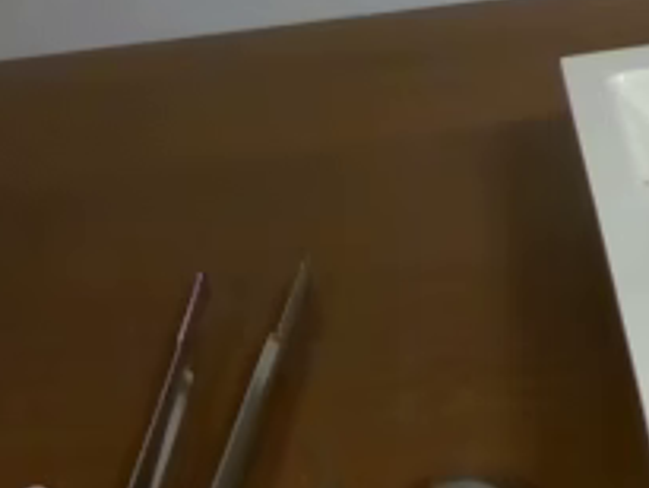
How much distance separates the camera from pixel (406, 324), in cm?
37.9 centimetres
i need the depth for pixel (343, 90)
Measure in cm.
54.4 centimetres
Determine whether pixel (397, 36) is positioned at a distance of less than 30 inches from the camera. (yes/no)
yes
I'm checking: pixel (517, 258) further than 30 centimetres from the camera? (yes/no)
yes
